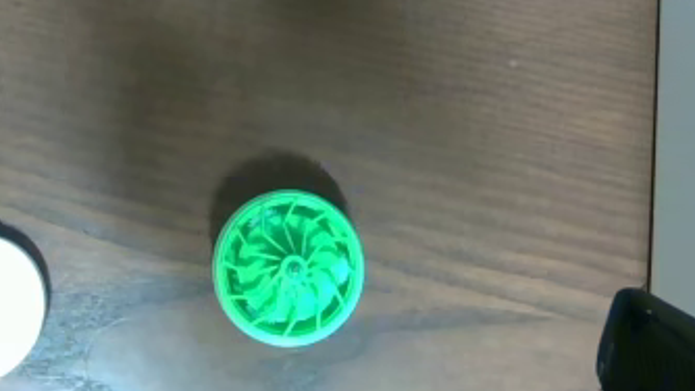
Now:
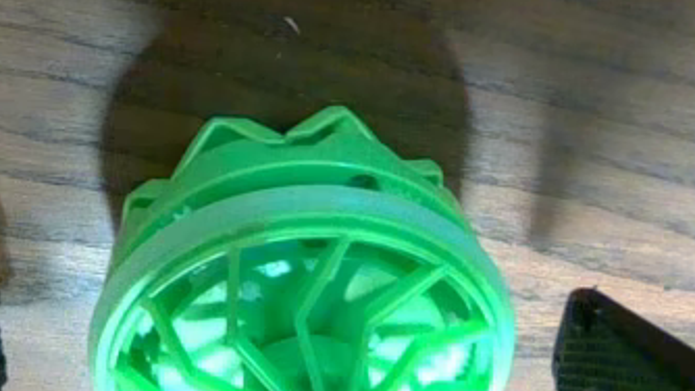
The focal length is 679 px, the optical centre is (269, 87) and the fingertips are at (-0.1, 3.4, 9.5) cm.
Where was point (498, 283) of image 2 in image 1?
[344, 224]
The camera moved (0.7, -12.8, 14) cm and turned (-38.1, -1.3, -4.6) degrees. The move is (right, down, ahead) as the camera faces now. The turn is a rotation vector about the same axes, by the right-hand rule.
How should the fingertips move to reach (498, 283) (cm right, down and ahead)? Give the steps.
Match in image 1: (344, 224)
Lens distortion: small
Corrected for the turn = (344, 224) rotated by (38.1, 1.3, 4.6) degrees = (376, -247)
Shift in y = -247 - 283 = -530 px
Pixels from centre = -247 - 87 = -334 px
Depth = (focal length * move down - pixels from centre * move ahead) / shift = (679 * (-12.8) - (-334) * 14) / (-530) = (-8691.2 - (-4676)) / (-530) = -4015.2 / (-530) = 7.6 cm
Right of the camera = (x - centre x) * depth / focal length = (498 - 269) * 7.6 / 679 = 2.6 cm
Down from the camera = (y - centre y) * depth / focal length = (283 - 87) * 7.6 / 679 = 2.2 cm
From the fingertips = (right, down, depth) - fingertips = (2.6, 2.2, 7.6) - (-0.1, 3.4, 9.5) = (2.7, -1.2, -1.9) cm
Would closing now pinch that exact spot? no
